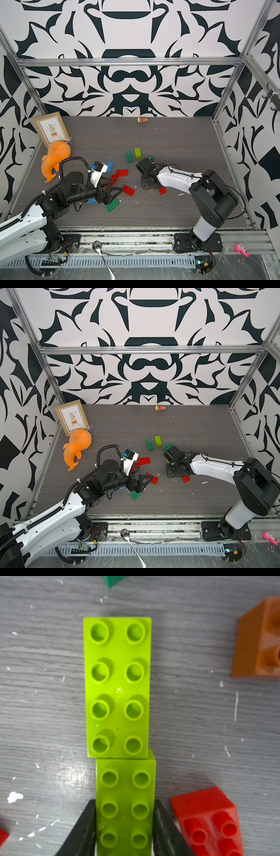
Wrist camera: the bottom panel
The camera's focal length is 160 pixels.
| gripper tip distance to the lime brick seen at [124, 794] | 2.2 centimeters |
